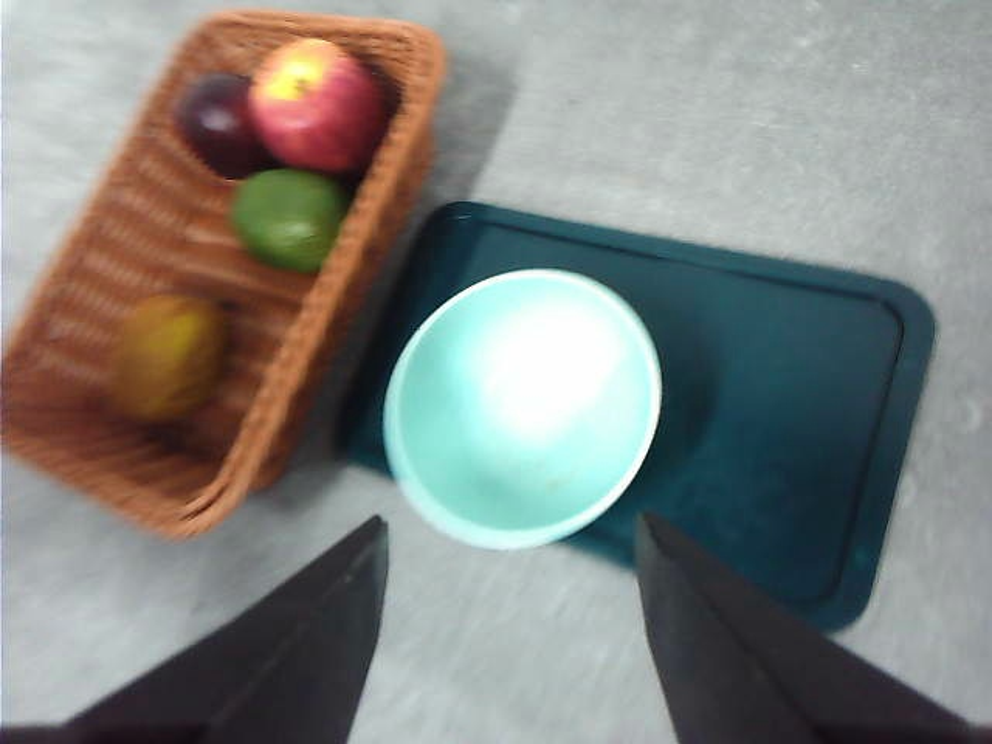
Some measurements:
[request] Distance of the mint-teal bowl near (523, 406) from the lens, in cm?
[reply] 35.1 cm.
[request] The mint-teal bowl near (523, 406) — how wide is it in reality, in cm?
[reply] I'd say 11.9 cm.
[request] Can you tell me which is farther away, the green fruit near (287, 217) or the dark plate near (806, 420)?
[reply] It's the green fruit.
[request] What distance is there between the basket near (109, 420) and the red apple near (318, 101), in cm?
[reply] Best guess: 22.6 cm.
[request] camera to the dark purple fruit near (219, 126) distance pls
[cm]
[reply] That's 39.0 cm.
